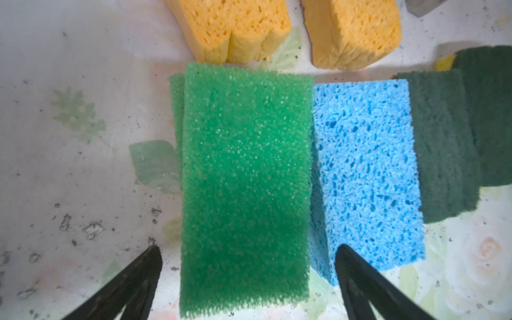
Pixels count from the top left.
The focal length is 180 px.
Scanning the camera image from right to left, does the plain yellow foam sponge @ (x=354, y=31) show up later than the gripper? Format: JSON

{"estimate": "no"}

If someone behind the camera can't find the plain yellow foam sponge @ (x=354, y=31), should I say check to the right or left of the green sponge @ (x=248, y=118)? Format: JSON

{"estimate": "right"}

